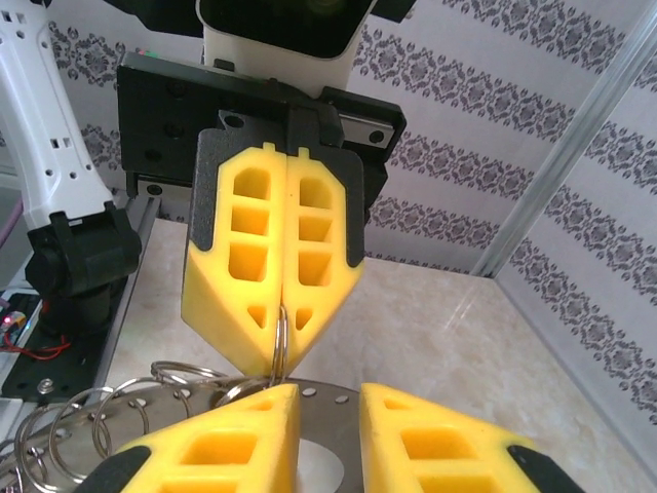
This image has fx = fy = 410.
1. Give the depth of pixel (x=4, y=125) relative to the camera.
a. 34.4 centimeters b. 10.7 centimeters c. 19.2 centimeters
a.
2. Quick one: depth of pixel (x=180, y=264)?
a. 58.9 centimeters b. 120.6 centimeters c. 41.1 centimeters d. 84.2 centimeters
a.
3. Measure pixel (x=4, y=125) to pixel (x=180, y=264), straight line.
a. 62.0 centimeters b. 28.3 centimeters c. 12.9 centimeters d. 136.0 centimeters
b.
4. Is the separation between pixel (x=495, y=278) and the camera under 50 centimeters?
a. Yes b. No
b.
5. Camera-to-pixel (x=246, y=125) range?
a. 12.7 centimeters b. 7.3 centimeters
a.
6. Work out how far pixel (x=231, y=411) is from the camera's viewpoint.
a. 2.8 centimeters b. 12.6 centimeters c. 4.6 centimeters d. 7.6 centimeters
d.
7. Work out how far pixel (x=231, y=411) is from pixel (x=69, y=190).
a. 36.4 centimeters b. 60.6 centimeters
a.
